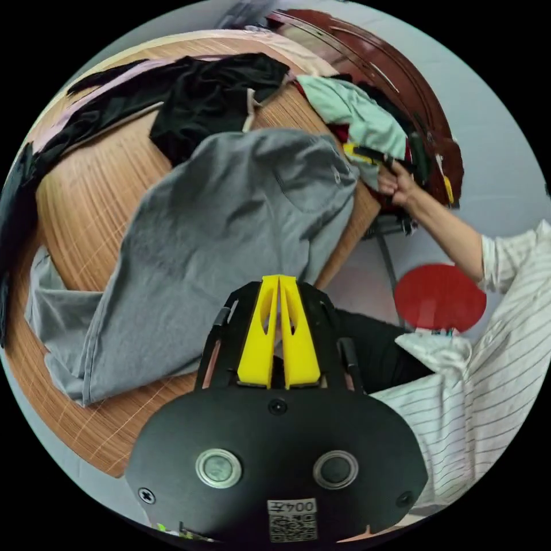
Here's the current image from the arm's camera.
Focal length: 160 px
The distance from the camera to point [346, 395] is 4.8cm.
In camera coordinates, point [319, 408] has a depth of 4.5cm.
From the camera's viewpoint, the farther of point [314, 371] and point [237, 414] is point [314, 371].
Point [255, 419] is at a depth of 4.2cm.
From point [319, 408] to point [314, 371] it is 1.9cm.
